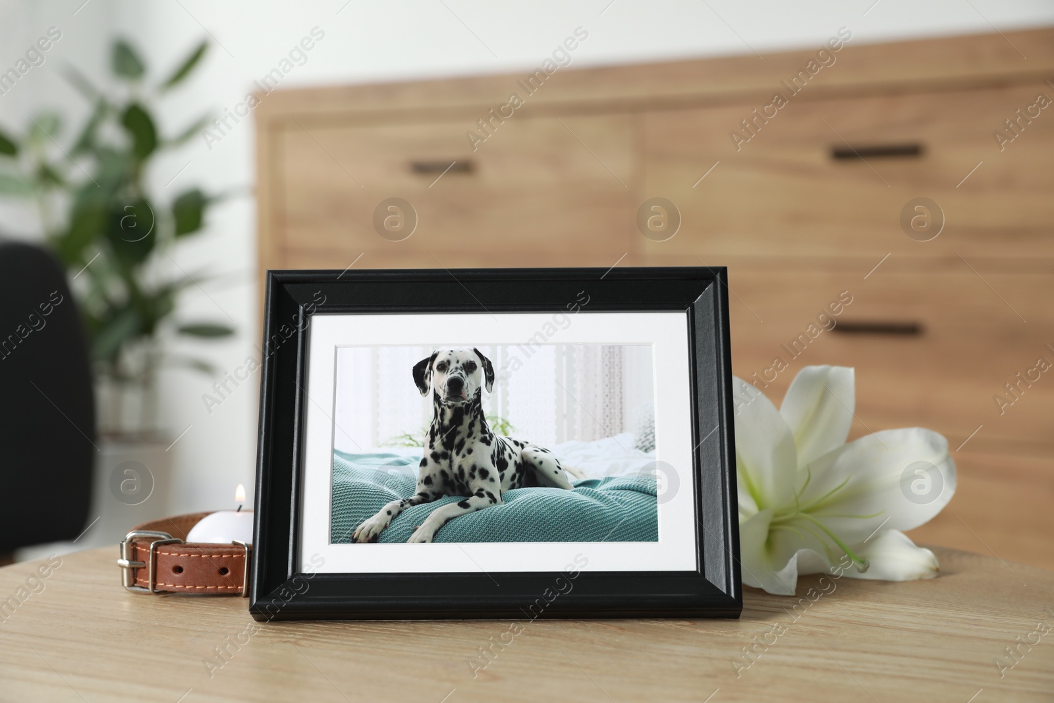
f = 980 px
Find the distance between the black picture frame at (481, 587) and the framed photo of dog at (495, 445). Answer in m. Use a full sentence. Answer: The Euclidean distance from the black picture frame at (481, 587) to the framed photo of dog at (495, 445) measures 0.067 meters.
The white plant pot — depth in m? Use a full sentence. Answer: From the viewpoint of this photo, the white plant pot is 1.312 meters away.
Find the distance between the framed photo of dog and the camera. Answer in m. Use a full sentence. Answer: The photo places the framed photo of dog at a depth of 0.465 meters.
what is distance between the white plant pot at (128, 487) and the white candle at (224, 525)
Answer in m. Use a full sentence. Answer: The distance of the white plant pot at (128, 487) from the white candle at (224, 525) is about 0.903 meters.
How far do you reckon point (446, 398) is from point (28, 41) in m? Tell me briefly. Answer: The straight-line distance between point (446, 398) and point (28, 41) is 1.212 meters.
